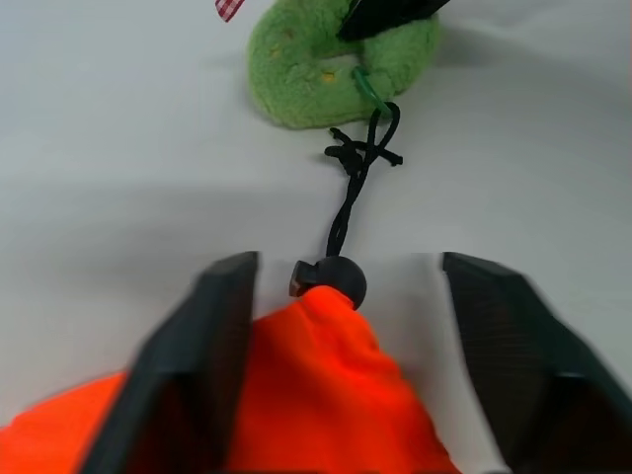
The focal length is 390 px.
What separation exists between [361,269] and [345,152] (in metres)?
0.044

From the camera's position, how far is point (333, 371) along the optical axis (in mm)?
89

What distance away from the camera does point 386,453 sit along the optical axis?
8.0 centimetres

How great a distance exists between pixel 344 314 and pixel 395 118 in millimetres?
81

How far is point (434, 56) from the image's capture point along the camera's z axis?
0.531 ft

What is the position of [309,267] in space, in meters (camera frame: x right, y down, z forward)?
(-0.002, 0.008, 0.106)

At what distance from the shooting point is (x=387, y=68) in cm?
14.1

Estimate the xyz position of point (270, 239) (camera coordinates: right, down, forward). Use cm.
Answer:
(-1.5, 0.1, 12.5)

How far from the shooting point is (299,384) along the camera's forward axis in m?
0.089

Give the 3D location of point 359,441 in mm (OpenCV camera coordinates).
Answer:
(9, 43, 81)

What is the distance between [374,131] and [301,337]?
3.19 inches

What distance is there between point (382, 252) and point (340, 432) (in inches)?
2.14

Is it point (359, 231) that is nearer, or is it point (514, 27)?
point (359, 231)

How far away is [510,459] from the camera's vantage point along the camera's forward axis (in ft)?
0.233

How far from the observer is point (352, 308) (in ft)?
0.322

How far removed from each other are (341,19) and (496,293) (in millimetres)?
118

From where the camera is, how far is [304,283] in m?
0.103

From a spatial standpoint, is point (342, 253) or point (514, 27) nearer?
point (342, 253)

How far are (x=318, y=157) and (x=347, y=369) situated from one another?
79 mm

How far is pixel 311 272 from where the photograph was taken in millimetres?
104

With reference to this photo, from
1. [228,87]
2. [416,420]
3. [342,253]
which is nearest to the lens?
[416,420]

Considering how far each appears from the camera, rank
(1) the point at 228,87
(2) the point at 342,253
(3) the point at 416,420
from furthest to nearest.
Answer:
(1) the point at 228,87 > (2) the point at 342,253 > (3) the point at 416,420

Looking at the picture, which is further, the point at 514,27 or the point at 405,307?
the point at 514,27
